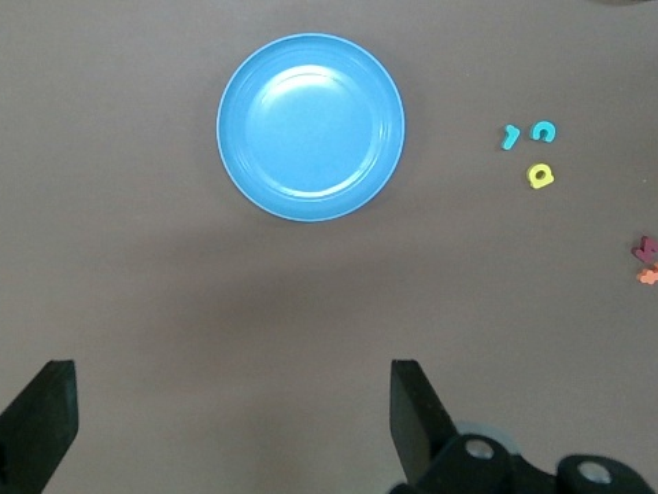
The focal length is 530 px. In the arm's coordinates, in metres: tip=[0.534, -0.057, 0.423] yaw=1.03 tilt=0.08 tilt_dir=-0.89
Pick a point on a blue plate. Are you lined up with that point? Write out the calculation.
Blue plate: at (311, 115)
Going straight down, the gripper lands at: (270, 164)
Offset right in the image ~ 0.046 m
Offset up in the image ~ 0.051 m
Image right, in the arm's axes = (cos(yaw), sin(yaw)) = (cos(1.03), sin(1.03)) = (0.515, 0.857)
Image up, in the arm's axes = (-sin(yaw), cos(yaw)) = (-0.857, 0.515)
Move = offset right * image right + offset up * image up = 0.046 * (0.515, 0.857) + 0.051 * (-0.857, 0.515) = (-0.020, 0.066) m
Target = tip + move = (0.534, -0.057) + (-0.020, 0.066) = (0.514, 0.009) m
Distance to move = sqrt((-0.020)**2 + 0.066**2) = 0.069 m
Lined up (within 0.02 m)? 0.069 >= 0.02, so no
